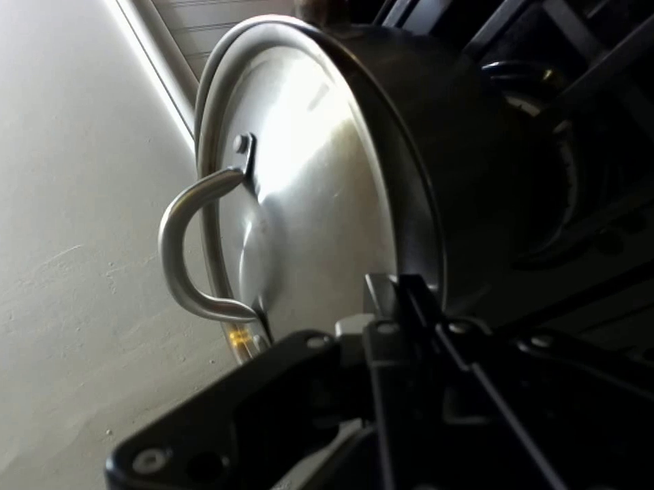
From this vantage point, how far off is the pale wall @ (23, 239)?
The depth is 45.6 cm.

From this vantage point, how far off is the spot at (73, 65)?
The depth is 56.2 cm.

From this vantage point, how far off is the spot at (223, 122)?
The depth is 26.5 cm.

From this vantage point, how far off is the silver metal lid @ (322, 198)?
The depth is 20.5 cm.

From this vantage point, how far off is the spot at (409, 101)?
The depth is 18.7 cm.

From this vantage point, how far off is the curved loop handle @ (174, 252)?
The depth is 22.0 cm.

